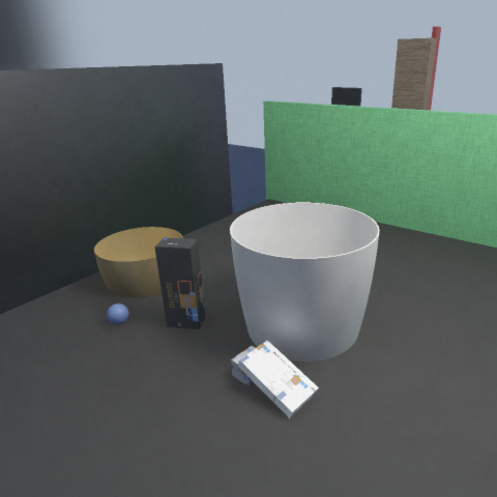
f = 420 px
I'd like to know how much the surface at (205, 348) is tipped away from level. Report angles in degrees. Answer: 0 deg
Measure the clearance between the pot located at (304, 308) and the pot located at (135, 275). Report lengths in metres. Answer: 0.19 m
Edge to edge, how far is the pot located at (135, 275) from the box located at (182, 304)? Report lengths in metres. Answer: 0.09 m
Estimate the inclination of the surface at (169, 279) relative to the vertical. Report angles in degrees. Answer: 0 deg
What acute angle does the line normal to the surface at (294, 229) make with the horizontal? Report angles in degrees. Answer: 4 deg
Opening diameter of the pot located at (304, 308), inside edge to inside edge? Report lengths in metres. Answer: 0.25 m
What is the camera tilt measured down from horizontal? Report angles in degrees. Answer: 25 deg
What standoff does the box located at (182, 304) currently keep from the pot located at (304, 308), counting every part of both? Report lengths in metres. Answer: 0.07 m
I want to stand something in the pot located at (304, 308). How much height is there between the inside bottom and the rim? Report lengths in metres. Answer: 0.20 m
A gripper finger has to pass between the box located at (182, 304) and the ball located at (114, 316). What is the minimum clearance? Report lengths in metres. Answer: 0.08 m
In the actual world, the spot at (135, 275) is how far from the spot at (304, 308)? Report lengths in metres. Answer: 0.41 m
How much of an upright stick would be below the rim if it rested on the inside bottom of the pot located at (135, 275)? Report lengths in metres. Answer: 0.09 m
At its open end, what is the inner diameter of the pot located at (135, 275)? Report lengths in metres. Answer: 0.19 m
